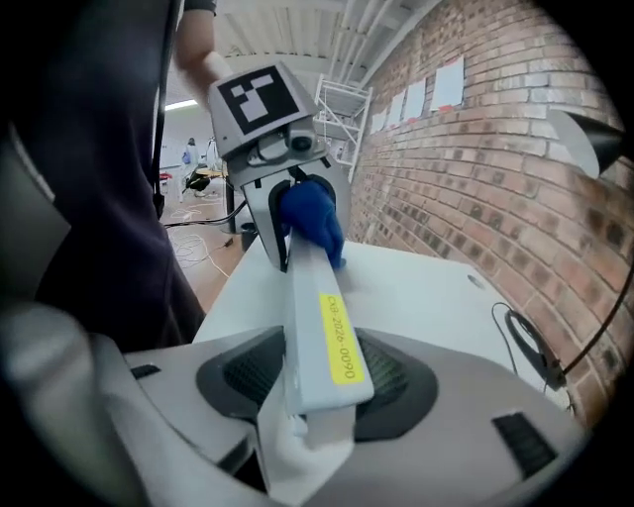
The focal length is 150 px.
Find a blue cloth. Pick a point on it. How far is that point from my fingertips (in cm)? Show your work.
Where the fingertips would meet: at (306, 321), depth ≈ 10.7 cm
Blue cloth: at (307, 208), depth ≈ 13.9 cm
Forward = object depth - fingertip depth = 13.9 - 10.7 = 3.2 cm
Right of the fingertips ≈ -0.1 cm
Down from the fingertips ≈ -9.4 cm
Total distance = √(forward² + right² + down²) = √(3.2² + (-0.1)² + (-9.4)²) = 9.9 cm
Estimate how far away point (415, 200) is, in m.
0.646
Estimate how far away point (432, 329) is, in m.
0.141
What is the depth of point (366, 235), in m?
1.186
